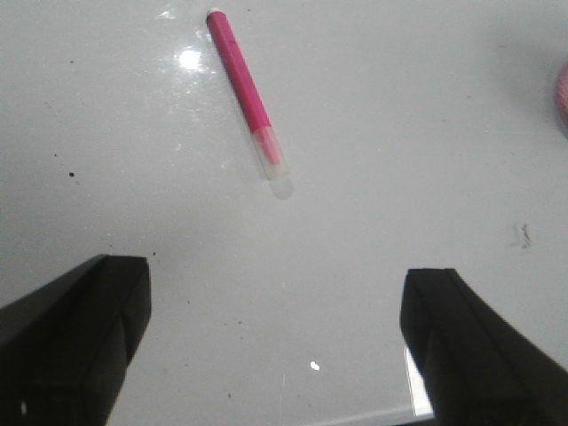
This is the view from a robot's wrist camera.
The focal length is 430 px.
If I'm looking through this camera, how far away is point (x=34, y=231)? 29.1 centimeters or so.
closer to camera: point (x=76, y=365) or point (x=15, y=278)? Closer: point (x=76, y=365)
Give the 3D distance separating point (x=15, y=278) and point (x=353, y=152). The distance is about 24.1 centimeters.
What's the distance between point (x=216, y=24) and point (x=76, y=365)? It's about 28.0 centimeters.
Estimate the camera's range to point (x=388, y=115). Maybe 31.8 centimeters.
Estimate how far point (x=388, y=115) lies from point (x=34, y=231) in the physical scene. Roughly 25.6 centimeters in a straight line.
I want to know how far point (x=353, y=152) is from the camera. That's 31.1 centimeters.
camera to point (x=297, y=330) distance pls Looks like 28.5 centimeters.
